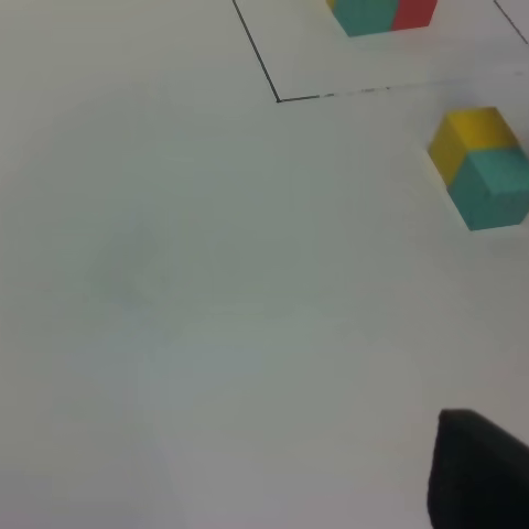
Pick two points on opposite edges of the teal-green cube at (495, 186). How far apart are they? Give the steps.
Physical size ≈ 5.4 cm
Edge pixels: (491, 149), (501, 227)
Size in pixels = √((501 − 491)² + (227 − 149)²) = 79 px
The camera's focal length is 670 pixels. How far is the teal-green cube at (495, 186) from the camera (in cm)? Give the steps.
Distance from the camera = focal length × physical size ÷ size in pixels = 670 × 5.4 ÷ 79 = 45.8 cm
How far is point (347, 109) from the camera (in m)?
0.536
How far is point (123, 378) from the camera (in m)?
0.391
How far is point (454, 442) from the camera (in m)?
0.107
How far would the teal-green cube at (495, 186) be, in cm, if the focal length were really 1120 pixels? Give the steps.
Distance from the camera = focal length × physical size ÷ size in pixels = 1120 × 5.4 ÷ 79 = 76.6 cm
